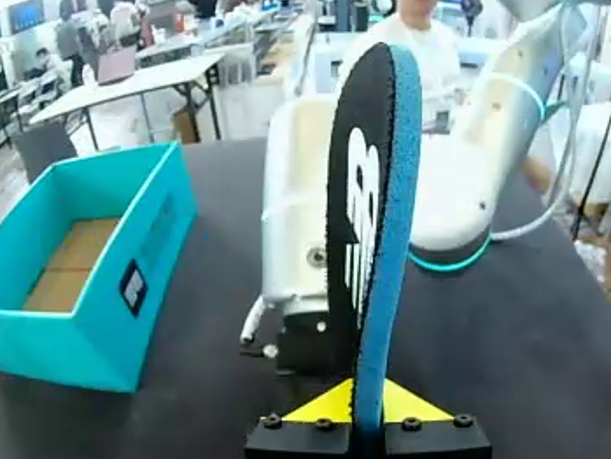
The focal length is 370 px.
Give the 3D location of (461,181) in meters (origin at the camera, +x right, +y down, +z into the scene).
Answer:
(0.123, -0.039, 0.276)

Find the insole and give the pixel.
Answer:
[370,198]

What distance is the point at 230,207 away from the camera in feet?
2.183

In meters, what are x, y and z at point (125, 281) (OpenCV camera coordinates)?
(-0.217, 0.058, 0.401)

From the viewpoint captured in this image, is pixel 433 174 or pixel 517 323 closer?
pixel 433 174

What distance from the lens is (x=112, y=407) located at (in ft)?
1.193

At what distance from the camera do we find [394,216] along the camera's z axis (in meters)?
0.075

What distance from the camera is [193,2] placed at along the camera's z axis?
5.549 metres

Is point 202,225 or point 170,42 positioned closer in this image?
point 202,225

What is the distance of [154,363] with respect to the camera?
413 millimetres

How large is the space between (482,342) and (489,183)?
218mm

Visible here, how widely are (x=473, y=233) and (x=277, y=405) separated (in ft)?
0.859

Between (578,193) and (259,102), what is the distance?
2037 millimetres

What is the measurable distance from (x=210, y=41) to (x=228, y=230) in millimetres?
2718

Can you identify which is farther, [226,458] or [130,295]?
[130,295]

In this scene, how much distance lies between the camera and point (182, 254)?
57.2 centimetres

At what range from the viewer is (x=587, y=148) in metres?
1.423

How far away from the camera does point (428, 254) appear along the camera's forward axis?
1.035ft
